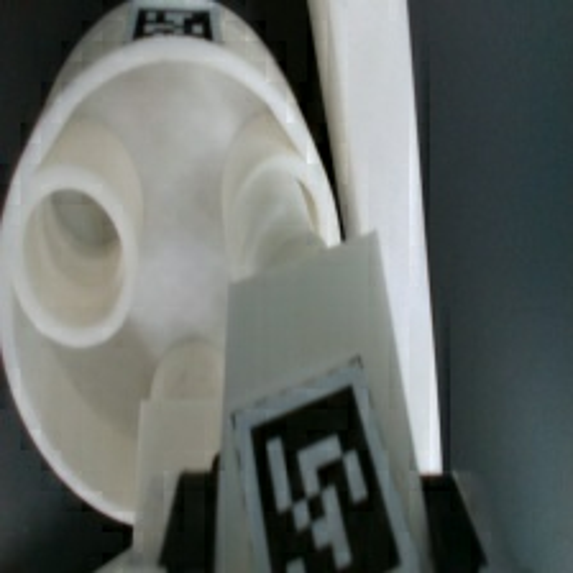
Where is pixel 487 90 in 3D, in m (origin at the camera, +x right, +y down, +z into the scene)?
(0.077, -0.042, 0.158)

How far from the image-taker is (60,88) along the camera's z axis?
105 millimetres

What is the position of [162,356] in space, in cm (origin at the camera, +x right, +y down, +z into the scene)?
(-4.9, 1.6, 15.4)

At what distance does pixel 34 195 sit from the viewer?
0.336 ft

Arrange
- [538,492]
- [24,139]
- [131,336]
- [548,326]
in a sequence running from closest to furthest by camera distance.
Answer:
[24,139]
[131,336]
[548,326]
[538,492]

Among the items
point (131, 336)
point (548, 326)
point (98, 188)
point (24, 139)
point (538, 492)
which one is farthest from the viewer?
point (538, 492)

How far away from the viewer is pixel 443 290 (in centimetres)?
18.5

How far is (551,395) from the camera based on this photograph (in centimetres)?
22.5

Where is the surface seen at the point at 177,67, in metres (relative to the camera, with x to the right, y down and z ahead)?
(-0.034, -0.036, 0.122)

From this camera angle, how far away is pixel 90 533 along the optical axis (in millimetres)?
186

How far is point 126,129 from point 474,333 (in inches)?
6.43

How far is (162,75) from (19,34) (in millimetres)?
42

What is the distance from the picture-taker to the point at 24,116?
0.127 m

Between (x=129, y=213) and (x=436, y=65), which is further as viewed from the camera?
(x=436, y=65)

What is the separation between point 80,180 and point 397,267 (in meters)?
0.097

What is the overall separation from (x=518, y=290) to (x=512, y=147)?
0.046 metres

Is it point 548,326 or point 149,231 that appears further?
point 548,326

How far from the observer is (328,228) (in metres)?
0.125

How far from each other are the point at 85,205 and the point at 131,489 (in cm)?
6.0

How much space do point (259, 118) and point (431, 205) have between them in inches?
3.24

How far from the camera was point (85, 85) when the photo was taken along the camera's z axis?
0.321 ft

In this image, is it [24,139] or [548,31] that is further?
[548,31]

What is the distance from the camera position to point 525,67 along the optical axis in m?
0.159
